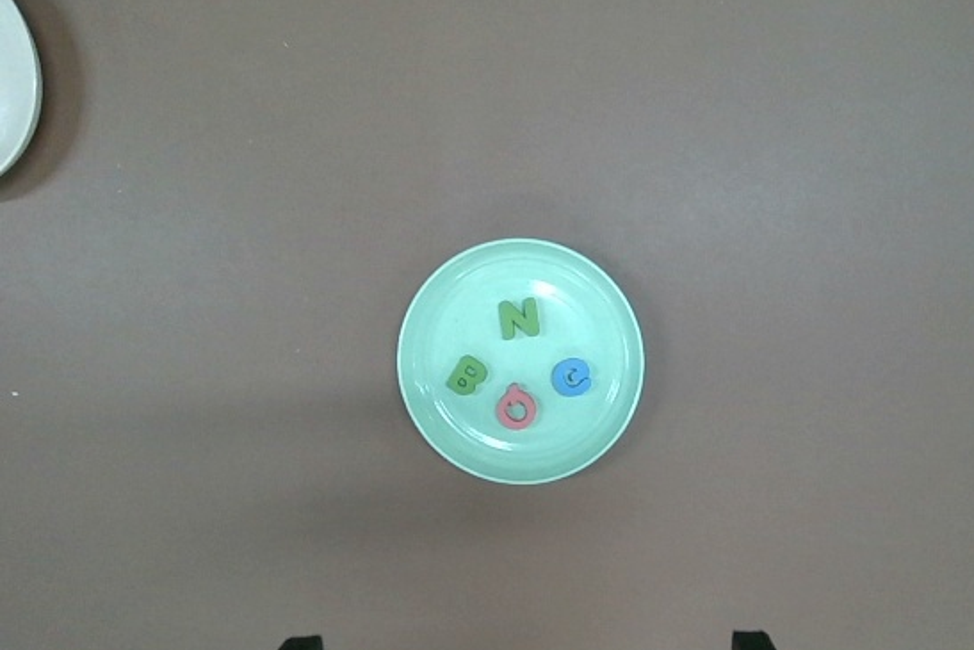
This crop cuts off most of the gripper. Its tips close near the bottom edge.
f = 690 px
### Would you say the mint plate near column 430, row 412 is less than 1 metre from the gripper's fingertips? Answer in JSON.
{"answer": true}

